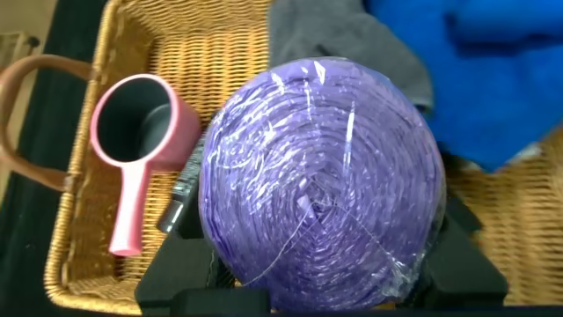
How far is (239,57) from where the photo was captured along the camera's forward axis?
0.321 meters

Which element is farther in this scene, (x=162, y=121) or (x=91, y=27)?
(x=91, y=27)

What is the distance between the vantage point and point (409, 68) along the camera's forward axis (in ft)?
0.673

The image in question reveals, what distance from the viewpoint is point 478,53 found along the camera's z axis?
18.5cm

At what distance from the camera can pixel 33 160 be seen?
34.9 centimetres

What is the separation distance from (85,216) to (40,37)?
1.950 metres

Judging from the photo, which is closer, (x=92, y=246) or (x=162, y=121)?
(x=92, y=246)

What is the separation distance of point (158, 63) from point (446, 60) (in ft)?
0.995

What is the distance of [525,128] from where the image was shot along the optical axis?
16.6cm

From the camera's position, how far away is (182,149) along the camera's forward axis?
0.876 feet

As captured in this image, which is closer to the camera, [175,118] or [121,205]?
[121,205]

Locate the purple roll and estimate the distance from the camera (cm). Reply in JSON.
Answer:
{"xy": [321, 180], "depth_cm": 7.1}

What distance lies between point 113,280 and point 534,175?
37.1cm

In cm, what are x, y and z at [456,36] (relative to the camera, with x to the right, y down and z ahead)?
(12.0, -8.0, 18.7)

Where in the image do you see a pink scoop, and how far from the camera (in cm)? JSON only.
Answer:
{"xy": [141, 140], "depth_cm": 30.7}

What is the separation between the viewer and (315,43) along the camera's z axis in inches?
10.12

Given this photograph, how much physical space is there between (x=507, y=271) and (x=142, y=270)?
0.312m

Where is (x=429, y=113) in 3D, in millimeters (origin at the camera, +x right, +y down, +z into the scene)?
(104, -30, 192)

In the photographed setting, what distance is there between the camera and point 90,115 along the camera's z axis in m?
0.264
